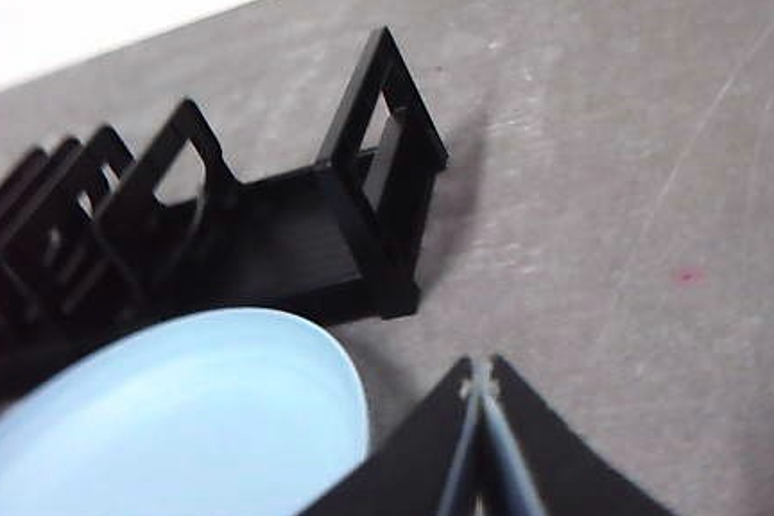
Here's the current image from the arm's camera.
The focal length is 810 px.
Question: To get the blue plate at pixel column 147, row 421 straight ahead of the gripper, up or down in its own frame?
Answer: For pointing at the blue plate at pixel column 147, row 421, the required vertical shift in the tool frame is down.

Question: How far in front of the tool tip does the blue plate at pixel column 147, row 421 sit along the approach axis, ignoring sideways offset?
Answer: 17.9 cm from the fingertips.

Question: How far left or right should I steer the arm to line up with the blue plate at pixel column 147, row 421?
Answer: Roughly 14.3 cm to the left for the blue plate at pixel column 147, row 421.

